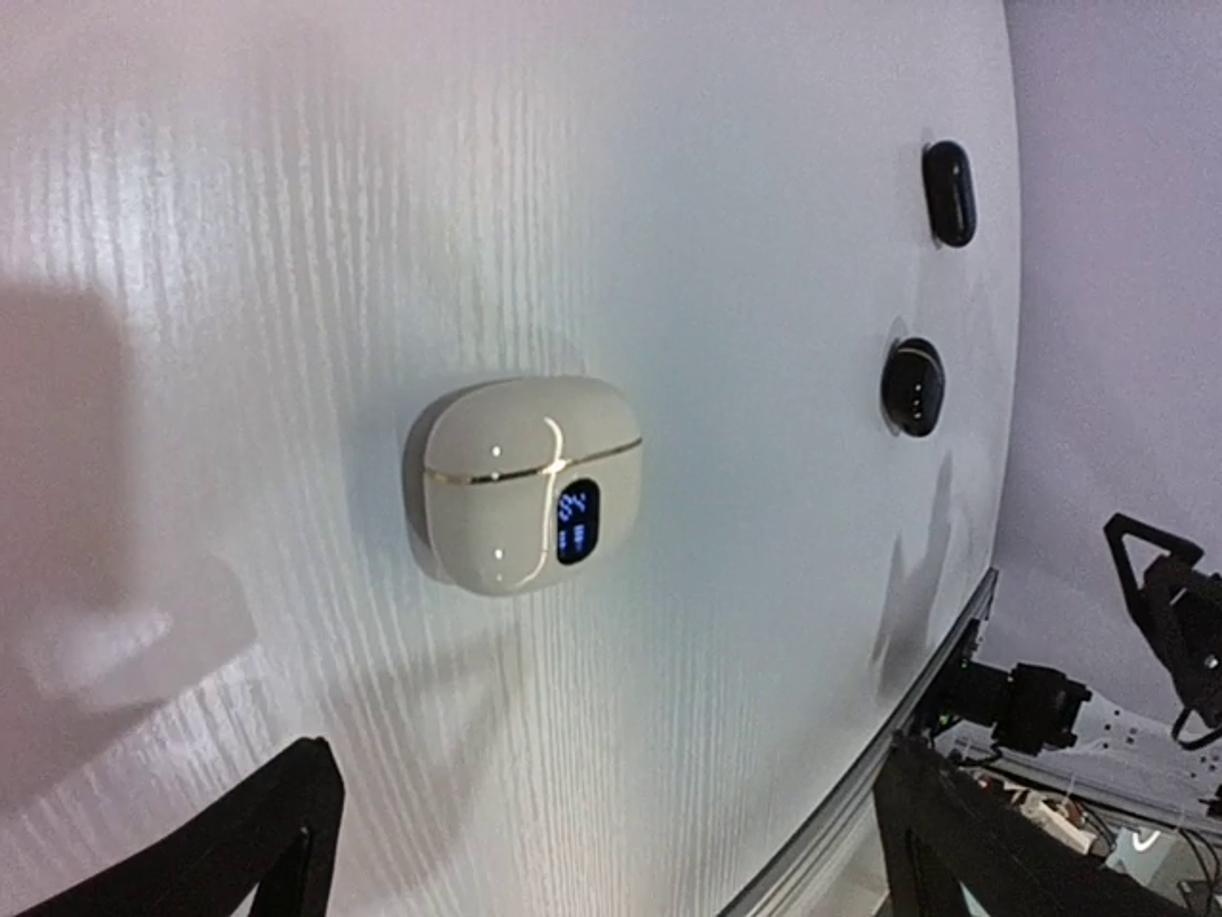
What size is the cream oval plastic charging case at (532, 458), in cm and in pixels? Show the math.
Actual size ≈ 4.4 cm
Edges: (532, 379), (532, 589)
Size in pixels = 589 - 379 = 210 px
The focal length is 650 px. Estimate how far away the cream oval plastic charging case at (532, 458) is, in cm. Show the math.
Distance = focal length · actual size / size in pixels = 650 · 4.4 / 210 = 13.6 cm
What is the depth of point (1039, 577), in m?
0.690
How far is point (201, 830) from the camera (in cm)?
6.2
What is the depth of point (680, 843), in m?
0.246
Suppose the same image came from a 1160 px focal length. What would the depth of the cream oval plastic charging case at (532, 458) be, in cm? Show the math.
Distance = focal length · actual size / size in pixels = 1160 · 4.4 / 210 = 24.3 cm
